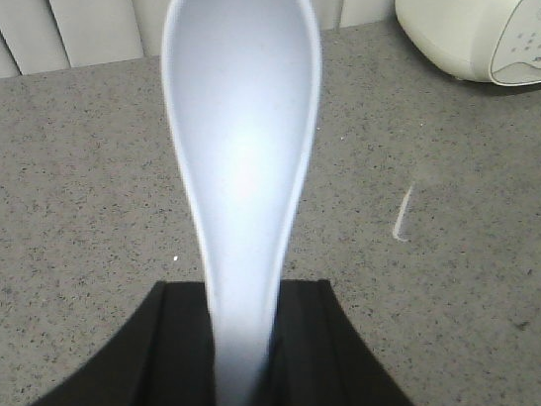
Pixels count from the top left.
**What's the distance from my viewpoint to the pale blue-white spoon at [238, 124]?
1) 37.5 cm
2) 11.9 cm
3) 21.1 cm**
2) 11.9 cm

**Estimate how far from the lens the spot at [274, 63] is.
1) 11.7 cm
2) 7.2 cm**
1) 11.7 cm

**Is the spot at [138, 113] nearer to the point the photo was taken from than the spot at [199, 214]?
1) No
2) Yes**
1) No

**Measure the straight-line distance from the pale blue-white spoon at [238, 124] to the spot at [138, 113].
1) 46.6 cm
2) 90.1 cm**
1) 46.6 cm

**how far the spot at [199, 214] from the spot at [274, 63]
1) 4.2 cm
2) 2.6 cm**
1) 4.2 cm

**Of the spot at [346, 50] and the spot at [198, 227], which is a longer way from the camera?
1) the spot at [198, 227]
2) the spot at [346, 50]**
2) the spot at [346, 50]

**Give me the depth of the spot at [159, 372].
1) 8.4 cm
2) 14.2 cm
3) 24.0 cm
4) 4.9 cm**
1) 8.4 cm

